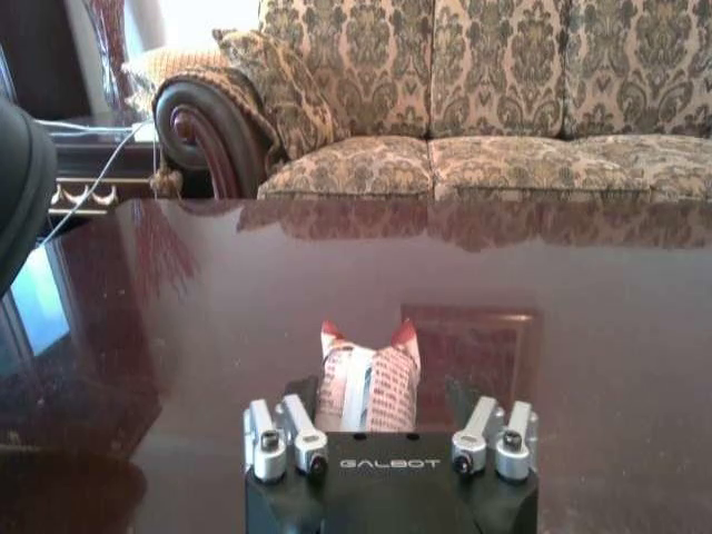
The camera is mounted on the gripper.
point [693, 169] distance to camera = 97.0 centimetres
point [364, 214] depth value = 61.2 centimetres
point [398, 36] distance to camera = 147.1 centimetres
point [379, 46] distance from viewpoint = 147.8 centimetres
depth reading for point [671, 89] = 135.2 centimetres
estimated depth of point [671, 397] = 27.1 centimetres
